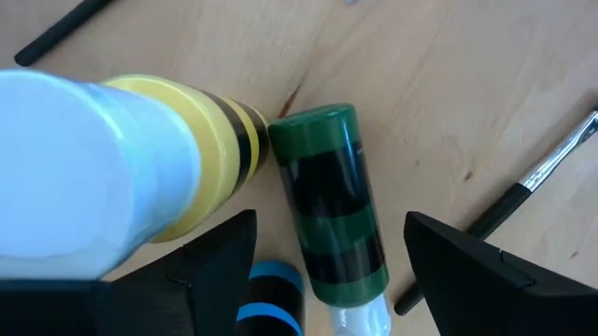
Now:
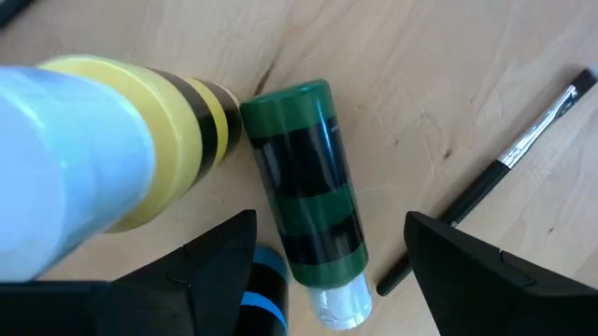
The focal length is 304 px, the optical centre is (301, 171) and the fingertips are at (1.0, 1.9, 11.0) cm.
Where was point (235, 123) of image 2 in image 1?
[264, 142]
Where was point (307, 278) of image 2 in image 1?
[327, 296]
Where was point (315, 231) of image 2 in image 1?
[337, 252]
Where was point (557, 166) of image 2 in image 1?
[580, 190]
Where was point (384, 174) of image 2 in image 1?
[405, 193]
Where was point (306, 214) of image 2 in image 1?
[329, 235]
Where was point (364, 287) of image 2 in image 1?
[384, 307]
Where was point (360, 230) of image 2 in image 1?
[381, 251]
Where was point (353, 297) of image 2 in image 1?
[373, 317]
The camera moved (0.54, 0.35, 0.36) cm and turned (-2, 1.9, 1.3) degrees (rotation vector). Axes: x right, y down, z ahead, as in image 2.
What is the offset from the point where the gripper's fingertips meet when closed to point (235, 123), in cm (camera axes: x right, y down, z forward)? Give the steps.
Same point in image 1: (264, 142)
Lens distortion: small
Corrected for the turn = (264, 142) rotated by (2, -1.9, -1.3) degrees = (253, 132)
Shift in x = 253 - 235 = 18 px
Pixels from centre = 253 - 301 = -48 px
Depth = (focal length · move right - pixels from centre · move ahead) / shift = (304 · 0.54 - (-48) · 0.36) / 18 = (164.16 - (-17.28)) / 18 = 181.44 / 18 = 10.1 cm
Right of the camera = (x - centre x) · depth / focal length = (235 - 301) · 10.1 / 304 = -2.2 cm
Down from the camera = (y - centre y) · depth / focal length = (123 - 171) · 10.1 / 304 = -1.6 cm
From the fingertips = (right, down, depth) - fingertips = (-2.2, -1.6, 10.1) - (1.0, 1.9, 11.0) = (-3.2, -3.5, -0.9) cm
Between the fingers? no
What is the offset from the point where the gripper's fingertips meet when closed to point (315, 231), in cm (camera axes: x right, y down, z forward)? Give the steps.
Same point in image 1: (337, 252)
Lens distortion: small
Corrected for the turn = (337, 252) rotated by (2, -1.9, -1.3) degrees = (328, 240)
Shift in x = 328 - 315 = 13 px
Pixels from centre = 328 - 301 = 27 px
Depth = (focal length · move right - pixels from centre · move ahead) / shift = (304 · 0.54 - 27 · 0.36) / 13 = (164.16 - 9.72) / 13 = 154.44 / 13 = 11.9 cm
Right of the camera = (x - centre x) · depth / focal length = (315 - 301) · 11.9 / 304 = 0.5 cm
Down from the camera = (y - centre y) · depth / focal length = (231 - 171) · 11.9 / 304 = 2.3 cm
From the fingertips = (right, down, depth) - fingertips = (0.5, 2.3, 11.9) - (1.0, 1.9, 11.0) = (-0.5, 0.4, 0.9) cm
Between the fingers? maybe
